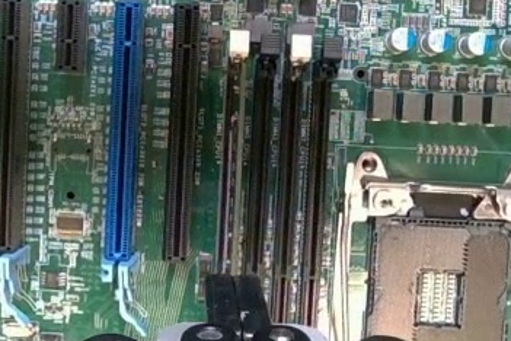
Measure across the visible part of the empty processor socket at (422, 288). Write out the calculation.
Real size ≈ 4.9 cm
Edge pixels: (370, 283), (504, 298)
Apparent size = √((504 − 370)² + (298 − 283)²) = 135 px
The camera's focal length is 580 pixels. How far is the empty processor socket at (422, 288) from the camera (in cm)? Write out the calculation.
Distance from the camera = focal length × real size ÷ apparent size = 580 × 4.9 ÷ 135 = 21.1 cm
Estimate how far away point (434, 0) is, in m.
0.205
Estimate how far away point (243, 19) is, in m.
0.207
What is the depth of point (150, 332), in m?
0.210
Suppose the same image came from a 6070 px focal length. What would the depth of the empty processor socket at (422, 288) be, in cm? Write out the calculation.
Distance from the camera = focal length × real size ÷ apparent size = 6070 × 4.9 ÷ 135 = 220.3 cm
